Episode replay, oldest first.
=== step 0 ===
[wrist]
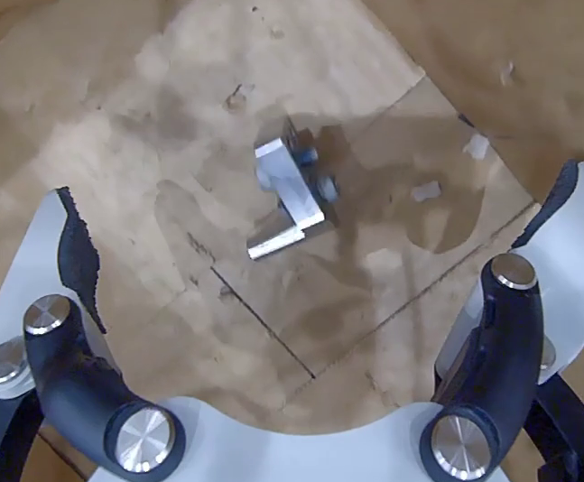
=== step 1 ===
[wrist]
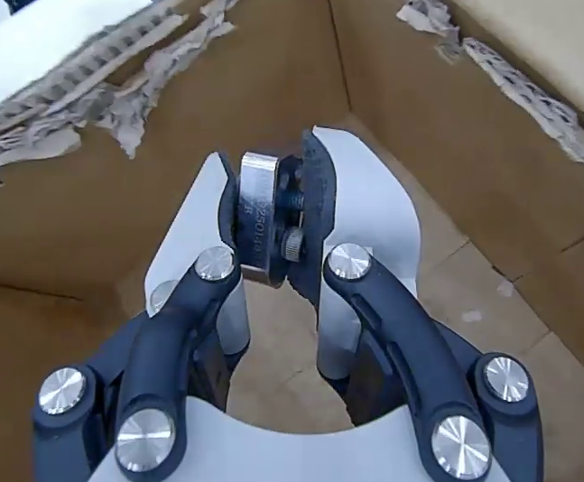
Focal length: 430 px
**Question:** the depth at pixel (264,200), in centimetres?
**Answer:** 11.0 centimeters

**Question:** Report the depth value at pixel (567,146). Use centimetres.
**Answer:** 12.5 centimeters

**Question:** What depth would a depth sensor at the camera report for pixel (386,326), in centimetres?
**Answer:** 7.8 centimeters

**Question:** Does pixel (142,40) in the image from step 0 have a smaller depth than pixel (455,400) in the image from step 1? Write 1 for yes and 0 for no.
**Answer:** 0

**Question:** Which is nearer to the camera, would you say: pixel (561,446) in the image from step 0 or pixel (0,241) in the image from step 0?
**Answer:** pixel (561,446) in the image from step 0

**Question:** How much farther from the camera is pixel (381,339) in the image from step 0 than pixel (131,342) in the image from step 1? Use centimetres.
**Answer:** 9.7 centimeters

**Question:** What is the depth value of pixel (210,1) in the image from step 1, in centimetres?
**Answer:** 17.5 centimeters

